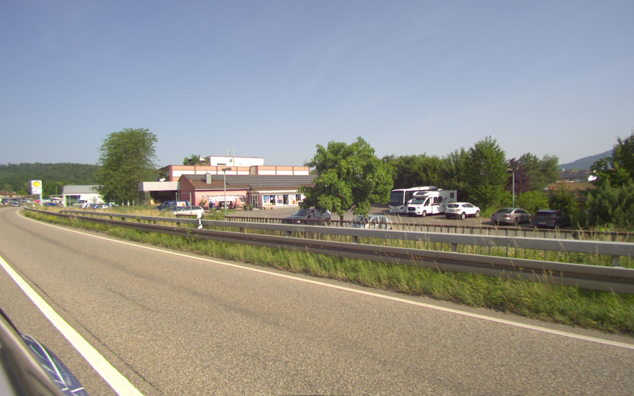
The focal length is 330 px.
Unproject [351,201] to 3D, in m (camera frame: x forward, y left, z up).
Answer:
(16.55, -1.96, -0.24)

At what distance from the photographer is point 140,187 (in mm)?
58545

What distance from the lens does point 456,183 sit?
40.4m

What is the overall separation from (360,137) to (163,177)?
6184 cm

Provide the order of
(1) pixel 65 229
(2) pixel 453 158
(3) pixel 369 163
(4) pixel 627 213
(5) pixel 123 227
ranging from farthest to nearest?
(2) pixel 453 158, (1) pixel 65 229, (3) pixel 369 163, (5) pixel 123 227, (4) pixel 627 213

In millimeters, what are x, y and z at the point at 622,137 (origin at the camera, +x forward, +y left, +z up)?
(23824, -22443, 4213)

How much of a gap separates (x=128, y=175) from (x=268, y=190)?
29.7 metres

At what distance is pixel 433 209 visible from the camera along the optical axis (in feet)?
120

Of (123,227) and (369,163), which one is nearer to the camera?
(123,227)

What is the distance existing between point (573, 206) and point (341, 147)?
77.3 ft

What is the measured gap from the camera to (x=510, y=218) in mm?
27268

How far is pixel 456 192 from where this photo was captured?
39452 mm

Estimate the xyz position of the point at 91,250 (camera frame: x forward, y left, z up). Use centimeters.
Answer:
(1047, 700, -167)

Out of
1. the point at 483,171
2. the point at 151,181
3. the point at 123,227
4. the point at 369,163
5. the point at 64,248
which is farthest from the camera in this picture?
the point at 151,181

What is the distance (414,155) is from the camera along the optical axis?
179 ft

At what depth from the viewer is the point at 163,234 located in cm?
1256

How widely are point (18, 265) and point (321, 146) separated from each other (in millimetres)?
13631

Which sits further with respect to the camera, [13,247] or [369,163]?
[369,163]

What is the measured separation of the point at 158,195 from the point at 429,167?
1951 inches

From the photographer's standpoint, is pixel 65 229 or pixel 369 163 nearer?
pixel 369 163

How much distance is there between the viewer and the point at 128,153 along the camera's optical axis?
69.4m

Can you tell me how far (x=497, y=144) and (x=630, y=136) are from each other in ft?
37.6

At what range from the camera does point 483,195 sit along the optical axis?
34.4m
